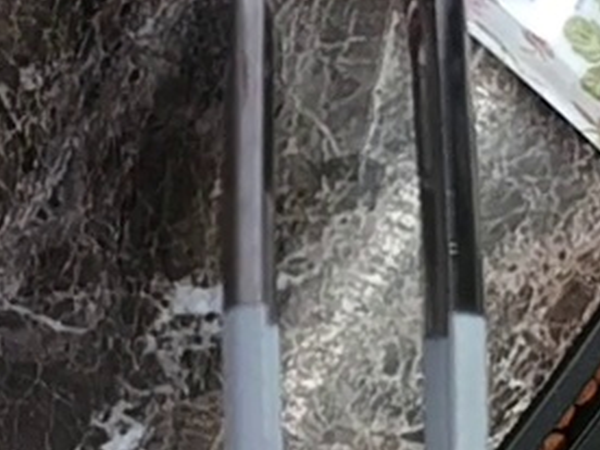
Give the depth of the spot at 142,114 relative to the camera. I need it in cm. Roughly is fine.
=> Approx. 15 centimetres
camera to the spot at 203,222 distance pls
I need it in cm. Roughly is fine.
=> Approx. 16 centimetres
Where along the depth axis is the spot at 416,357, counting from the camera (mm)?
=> Approx. 169 millimetres
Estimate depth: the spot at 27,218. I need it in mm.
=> Approx. 154 millimetres
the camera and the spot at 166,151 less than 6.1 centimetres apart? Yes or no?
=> No
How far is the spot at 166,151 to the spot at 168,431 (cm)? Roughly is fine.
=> Approx. 7 centimetres
